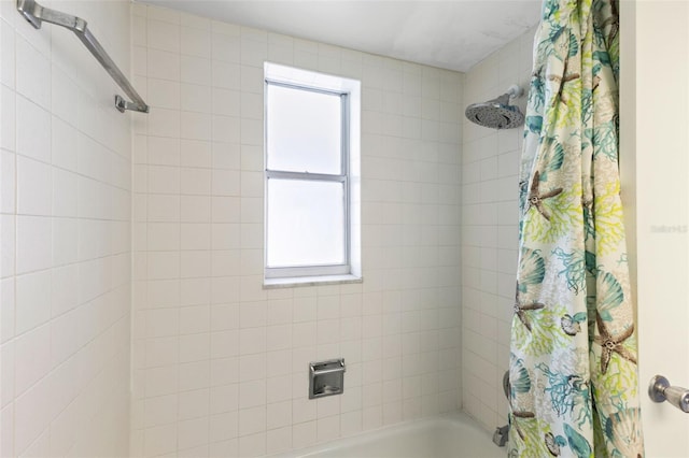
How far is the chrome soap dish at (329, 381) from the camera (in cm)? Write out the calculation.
Opposite edges: (327, 360), (327, 396)
Physical span ≈ 19.5 cm
Apparent span = 396 - 360 = 36 px
Focal length ≈ 310 px
Distance from the camera = focal length · physical span / apparent span = 310 · 19.5 / 36 = 167.9 cm
